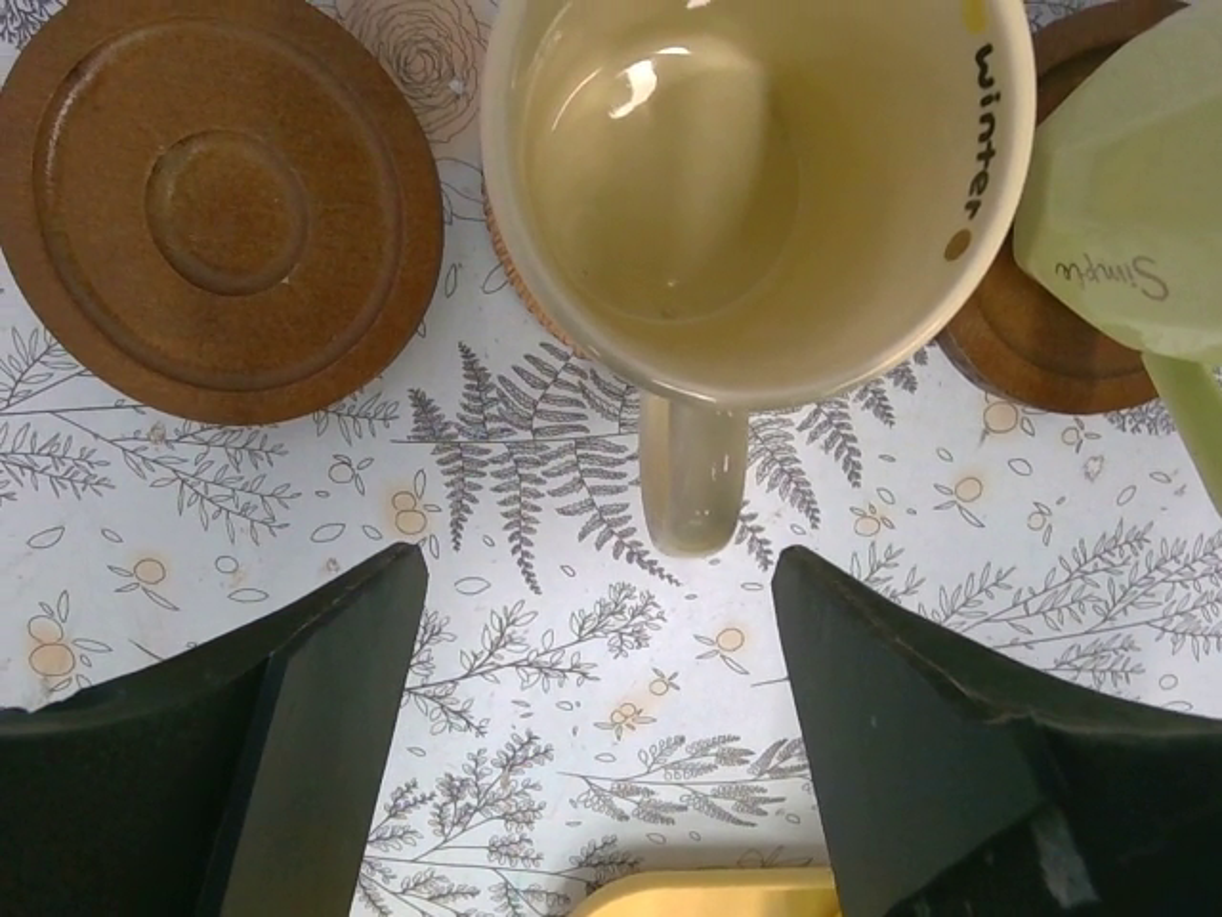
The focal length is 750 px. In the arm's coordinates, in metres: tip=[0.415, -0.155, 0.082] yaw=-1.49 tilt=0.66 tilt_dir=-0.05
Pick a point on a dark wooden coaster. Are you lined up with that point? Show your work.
Dark wooden coaster: pixel (222, 191)
Spot straight below the gripper: (577, 478)
Error right in the picture ~ -0.090 m
Error up in the picture ~ 0.079 m
Picture right, in the arm's axes = (cos(yaw), sin(yaw)) = (cos(-1.49), sin(-1.49)) = (0.081, -0.997)
Picture up, in the arm's axes = (-sin(yaw), cos(yaw)) = (0.997, 0.081)
Move = error right * picture right + error up * picture up = -0.090 * (0.081, -0.997) + 0.079 * (0.997, 0.081) = (0.071, 0.096) m
New position = tip + move = (0.415, -0.155) + (0.071, 0.096) = (0.486, -0.059) m
Distance to move = sqrt(0.071**2 + 0.096**2) = 0.119 m
Lined up (within 0.02 m)? 0.119 >= 0.02, so no
